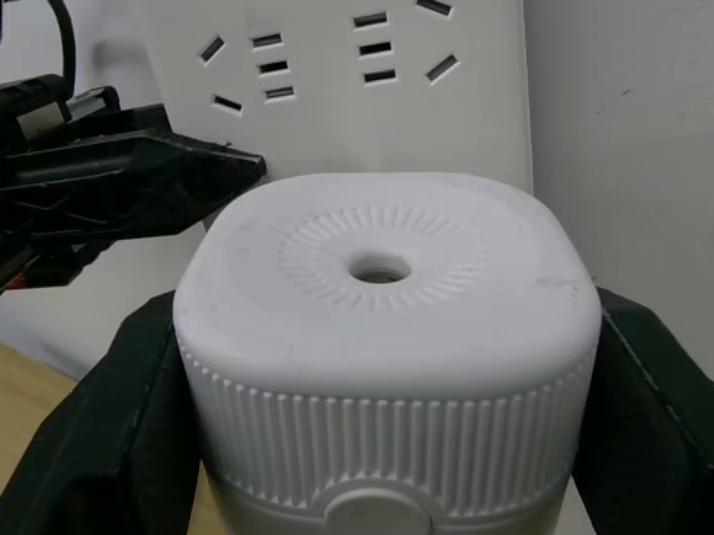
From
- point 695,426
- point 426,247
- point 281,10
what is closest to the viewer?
point 695,426

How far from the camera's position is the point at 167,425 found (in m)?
0.07

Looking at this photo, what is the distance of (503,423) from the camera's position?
66 millimetres

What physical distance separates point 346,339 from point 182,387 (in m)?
0.03

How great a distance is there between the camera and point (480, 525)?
7.2 cm

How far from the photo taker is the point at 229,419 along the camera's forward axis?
6.9 cm

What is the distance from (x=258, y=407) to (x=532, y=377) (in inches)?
1.23

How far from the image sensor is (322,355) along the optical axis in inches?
2.55

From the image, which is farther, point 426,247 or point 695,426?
point 426,247

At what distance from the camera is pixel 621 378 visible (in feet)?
0.24

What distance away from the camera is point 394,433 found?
6.5cm

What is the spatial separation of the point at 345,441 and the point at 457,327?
0.02 meters

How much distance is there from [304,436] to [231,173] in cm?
10.0

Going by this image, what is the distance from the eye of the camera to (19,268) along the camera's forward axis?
18.0cm

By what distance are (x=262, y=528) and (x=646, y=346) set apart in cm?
5.5

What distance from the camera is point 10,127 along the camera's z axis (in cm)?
17.0

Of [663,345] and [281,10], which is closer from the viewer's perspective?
[663,345]

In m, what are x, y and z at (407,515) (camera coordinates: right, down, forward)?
(0.006, 0.030, 0.069)

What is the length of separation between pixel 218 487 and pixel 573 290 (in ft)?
0.18

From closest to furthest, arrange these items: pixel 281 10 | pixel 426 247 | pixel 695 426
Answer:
pixel 695 426
pixel 426 247
pixel 281 10

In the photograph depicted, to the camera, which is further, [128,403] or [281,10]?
[281,10]

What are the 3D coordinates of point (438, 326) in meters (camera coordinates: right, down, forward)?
(0.010, 0.007, 0.069)

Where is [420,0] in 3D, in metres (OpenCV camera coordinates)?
(0.015, -0.060, 0.125)
